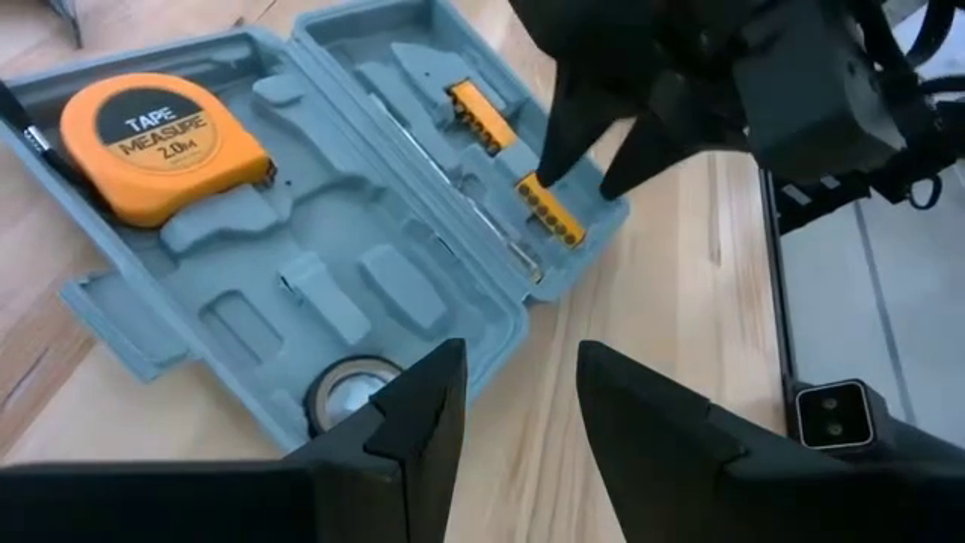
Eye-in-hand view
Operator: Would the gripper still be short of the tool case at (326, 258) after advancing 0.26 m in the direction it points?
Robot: No
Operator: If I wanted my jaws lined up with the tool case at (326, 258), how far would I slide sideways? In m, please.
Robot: Left 0.083 m
